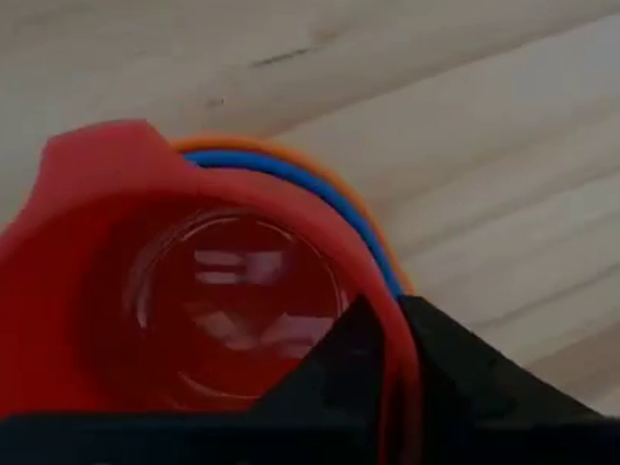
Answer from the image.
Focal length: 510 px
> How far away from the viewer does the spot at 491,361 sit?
71 millimetres
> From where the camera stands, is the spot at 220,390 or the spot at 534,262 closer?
The spot at 220,390
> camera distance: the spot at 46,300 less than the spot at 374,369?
No
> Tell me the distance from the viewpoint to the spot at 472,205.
180 millimetres
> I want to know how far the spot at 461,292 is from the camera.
185 millimetres
